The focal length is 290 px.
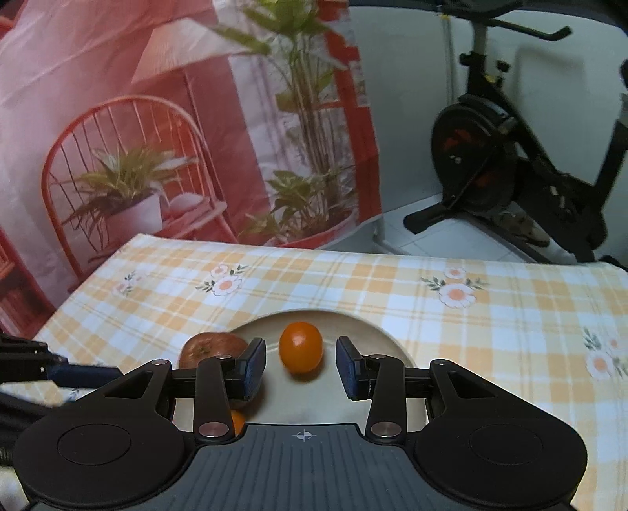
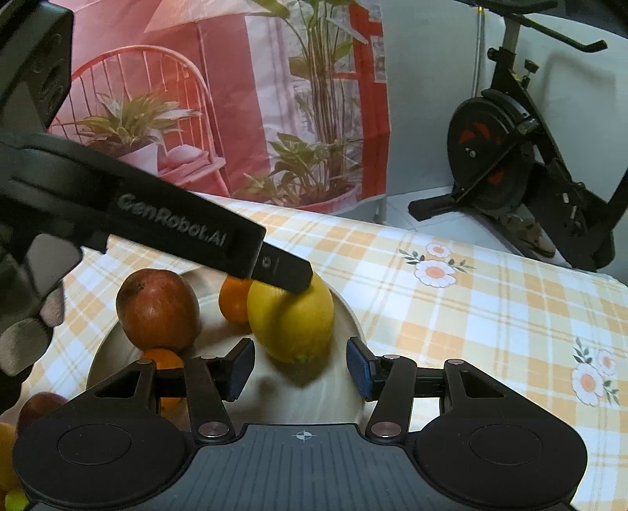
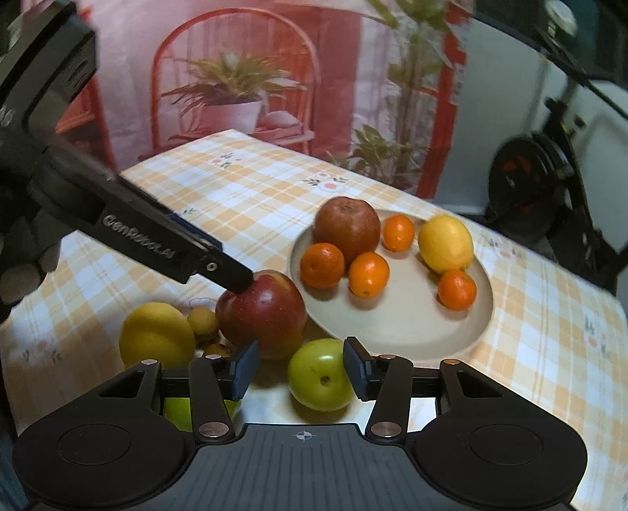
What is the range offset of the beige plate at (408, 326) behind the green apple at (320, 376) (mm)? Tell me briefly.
Close to 69 millimeters.
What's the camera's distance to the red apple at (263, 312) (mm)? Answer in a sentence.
I'd estimate 173 millimeters.
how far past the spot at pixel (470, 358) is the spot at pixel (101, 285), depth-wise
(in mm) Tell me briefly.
Close to 46 millimeters.
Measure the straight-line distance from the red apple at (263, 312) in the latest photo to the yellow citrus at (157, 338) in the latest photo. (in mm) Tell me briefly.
Approximately 71 millimeters.
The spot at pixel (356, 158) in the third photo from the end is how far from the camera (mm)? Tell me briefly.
About 819 millimeters.
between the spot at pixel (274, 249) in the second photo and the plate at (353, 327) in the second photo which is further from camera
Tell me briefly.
Looks like the plate at (353, 327) in the second photo.
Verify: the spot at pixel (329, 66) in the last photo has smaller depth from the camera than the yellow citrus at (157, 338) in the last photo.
no
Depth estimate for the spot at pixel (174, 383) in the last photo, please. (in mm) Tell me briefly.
Roughly 86 millimeters from the viewpoint.
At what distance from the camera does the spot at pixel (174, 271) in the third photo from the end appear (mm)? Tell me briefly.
About 419 millimeters from the camera.
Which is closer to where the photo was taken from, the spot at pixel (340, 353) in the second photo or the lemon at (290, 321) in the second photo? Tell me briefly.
The lemon at (290, 321) in the second photo.
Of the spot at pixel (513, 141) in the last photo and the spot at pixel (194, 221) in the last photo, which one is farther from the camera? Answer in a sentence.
My answer is the spot at pixel (513, 141) in the last photo.
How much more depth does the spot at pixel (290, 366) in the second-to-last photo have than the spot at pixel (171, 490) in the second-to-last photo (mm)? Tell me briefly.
150 millimeters farther.
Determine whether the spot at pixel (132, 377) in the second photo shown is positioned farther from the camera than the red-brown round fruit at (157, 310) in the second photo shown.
no
